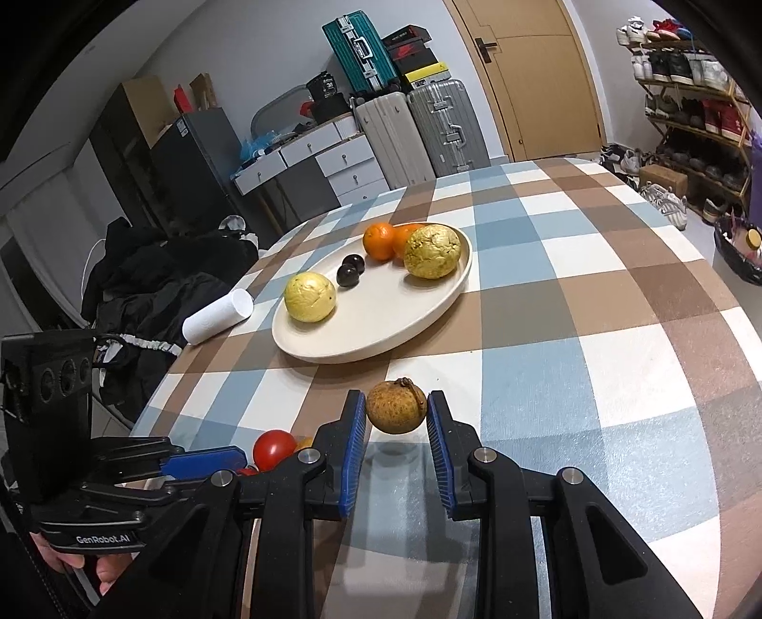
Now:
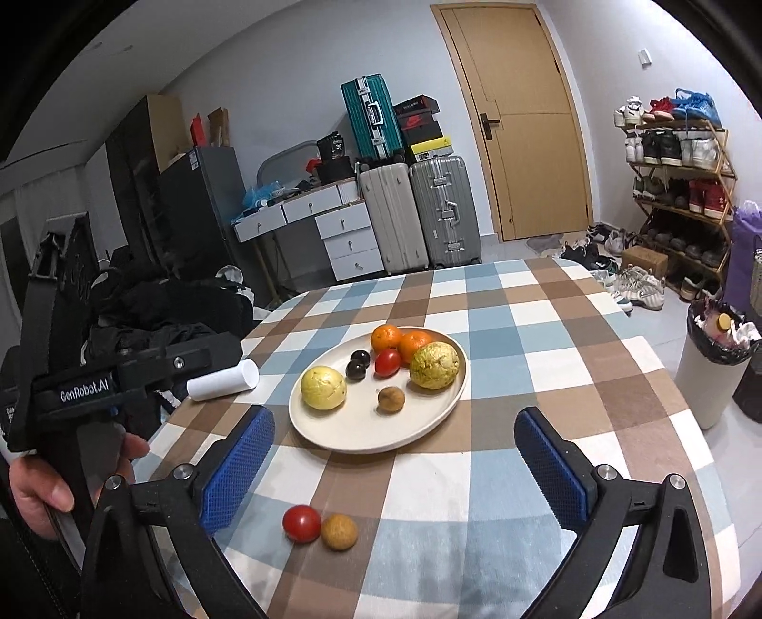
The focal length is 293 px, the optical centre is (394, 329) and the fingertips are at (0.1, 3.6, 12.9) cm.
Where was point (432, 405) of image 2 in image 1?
[431, 297]
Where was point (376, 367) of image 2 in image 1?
[371, 270]
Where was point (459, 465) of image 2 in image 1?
[468, 366]
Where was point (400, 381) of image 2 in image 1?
[395, 278]
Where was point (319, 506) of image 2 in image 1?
[299, 431]
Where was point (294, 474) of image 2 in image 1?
[278, 398]
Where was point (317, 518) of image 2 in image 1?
[292, 444]
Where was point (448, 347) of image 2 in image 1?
[444, 228]
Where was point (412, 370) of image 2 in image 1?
[405, 260]
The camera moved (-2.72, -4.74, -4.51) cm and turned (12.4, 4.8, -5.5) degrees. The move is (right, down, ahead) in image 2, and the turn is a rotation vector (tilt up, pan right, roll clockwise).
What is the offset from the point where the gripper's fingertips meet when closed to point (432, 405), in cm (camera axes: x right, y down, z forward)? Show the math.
Match in image 1: (431, 297)
Lens distortion: small
Corrected for the turn = (431, 297) rotated by (-12.4, -4.8, 5.5) degrees = (406, 363)
Shift in y = 363 − 405 = -42 px
Pixels from centre = 363 − 329 = 34 px
Depth = (focal length × move down − pixels from centre × move ahead) ÷ shift = (293 × (-4.74) − 34 × (-4.51)) ÷ (-42) = (-1388.82 − (-153.34)) ÷ (-42) = -1235.48 ÷ (-42) = 29.4 cm
Right of the camera ≈ 3.9 cm
Down from the camera ≈ 7.9 cm
From the fingertips = (right, down, depth) − fingertips = (3.9, 7.9, 29.4) − (0.1, 3.6, 12.9) = (3.8, 4.3, 16.5) cm
Between the fingers? no
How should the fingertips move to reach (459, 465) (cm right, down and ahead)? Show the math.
Match in image 1: (468, 366)
Lens distortion: too large to triangulate
Estimated depth ≈ 22.7 cm
Right of the camera ≈ 5.5 cm
Down from the camera ≈ 11.6 cm
From the fingertips = (right, down, depth) − fingertips = (5.5, 11.6, 22.7) − (0.1, 3.6, 12.9) = (5.4, 8.0, 9.8) cm
Between the fingers? no
